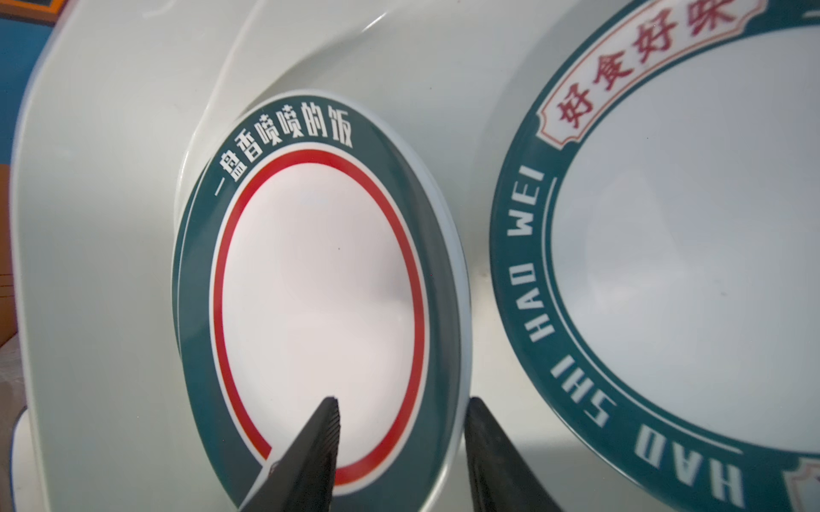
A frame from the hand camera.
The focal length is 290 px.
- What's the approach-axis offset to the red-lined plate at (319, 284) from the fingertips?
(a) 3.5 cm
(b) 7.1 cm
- (b)
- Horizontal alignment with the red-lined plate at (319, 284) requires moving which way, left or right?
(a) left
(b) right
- (a)
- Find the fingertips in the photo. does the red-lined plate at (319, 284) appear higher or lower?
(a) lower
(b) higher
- (b)
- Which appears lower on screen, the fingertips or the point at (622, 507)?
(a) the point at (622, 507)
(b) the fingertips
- (a)
